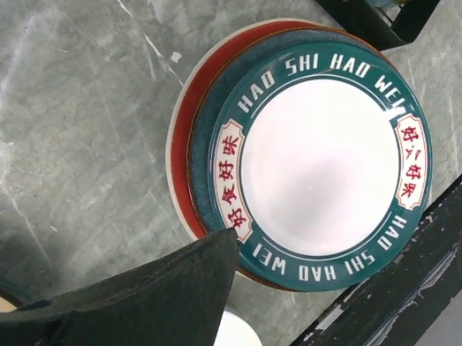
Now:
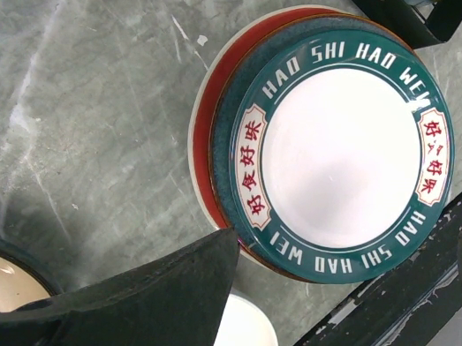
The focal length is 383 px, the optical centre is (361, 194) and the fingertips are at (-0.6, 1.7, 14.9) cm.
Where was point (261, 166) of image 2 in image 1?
[241, 179]
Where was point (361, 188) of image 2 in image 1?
[342, 196]
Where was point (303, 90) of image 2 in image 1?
[279, 102]
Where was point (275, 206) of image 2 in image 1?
[256, 218]
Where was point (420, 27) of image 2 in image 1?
[385, 29]
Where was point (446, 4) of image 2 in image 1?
[412, 6]
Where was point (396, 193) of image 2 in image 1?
[376, 199]
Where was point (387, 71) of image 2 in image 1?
[362, 80]
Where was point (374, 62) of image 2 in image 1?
[348, 71]
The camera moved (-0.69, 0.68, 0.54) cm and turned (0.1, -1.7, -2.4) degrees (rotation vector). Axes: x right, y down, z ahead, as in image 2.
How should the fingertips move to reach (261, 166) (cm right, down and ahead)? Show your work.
Match in image 1: (241, 179)
Lens distortion: small
Without the rotation = (241, 179) rotated by (-0.1, 1.7, 2.4) degrees = (254, 175)
Disparity in y = 175 - 166 = 9 px, too small to triangulate
Estimated depth ≈ 27.8 cm
Right of the camera = (x - centre x) * depth / focal length = (261 - 361) * 27.8 / 383 = -7.3 cm
Down from the camera = (y - centre y) * depth / focal length = (166 - 194) * 27.8 / 383 = -2.0 cm
Offset = (right, down, depth) - fingertips = (-7.3, -2.0, 27.8) - (-0.6, 1.7, 14.9) = (-6.7, -3.7, 12.9) cm
Is that point where the fingertips would close? no
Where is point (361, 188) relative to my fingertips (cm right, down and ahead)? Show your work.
Match in image 1: (342, 196)
Lens distortion: small
Without the rotation = (342, 196) rotated by (-0.1, 1.7, 2.4) degrees = (353, 196)
Disparity in x = 353 - 361 = -8 px, too small to triangulate
Estimated depth ≈ 33.0 cm
Right of the camera = (x - centre x) * depth / focal length = (361 - 361) * 33.0 / 383 = 0.0 cm
Down from the camera = (y - centre y) * depth / focal length = (188 - 194) * 33.0 / 383 = -0.5 cm
Offset = (right, down, depth) - fingertips = (0.0, -0.5, 33.0) - (-0.6, 1.7, 14.9) = (0.6, -2.2, 18.1) cm
Is that point where the fingertips would close? no
